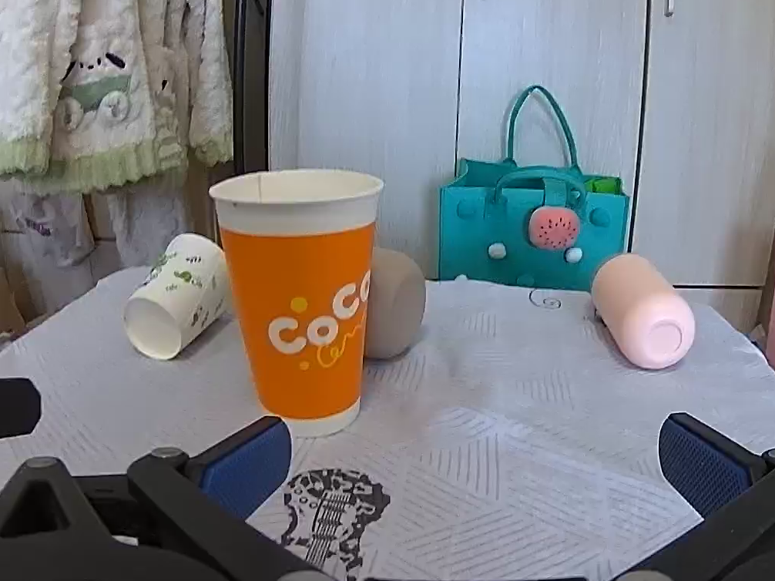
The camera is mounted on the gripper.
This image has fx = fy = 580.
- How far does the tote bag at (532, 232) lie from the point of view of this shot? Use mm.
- 847 mm
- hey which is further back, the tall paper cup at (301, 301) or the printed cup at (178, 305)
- the printed cup
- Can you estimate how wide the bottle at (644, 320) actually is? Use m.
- 0.059 m
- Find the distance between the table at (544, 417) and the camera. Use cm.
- 33.3 cm
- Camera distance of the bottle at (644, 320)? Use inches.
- 15.1 in
